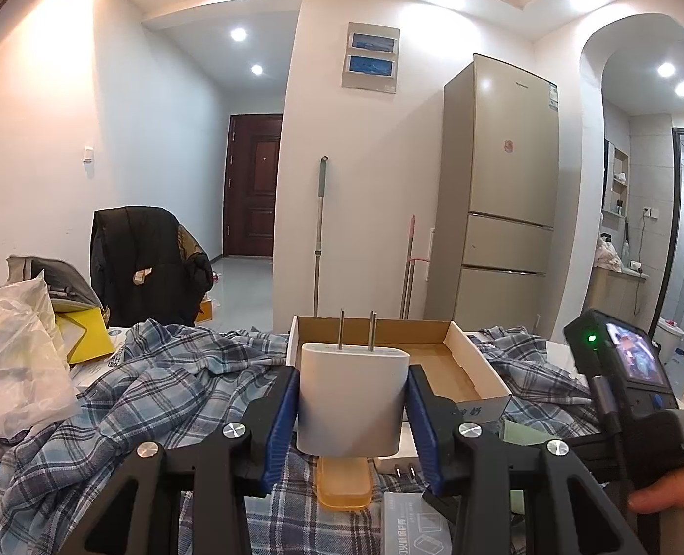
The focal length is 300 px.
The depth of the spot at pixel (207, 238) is 3.72 metres.
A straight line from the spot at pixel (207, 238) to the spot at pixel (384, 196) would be 2.88 metres long.
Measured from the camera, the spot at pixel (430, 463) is 0.07 metres away.
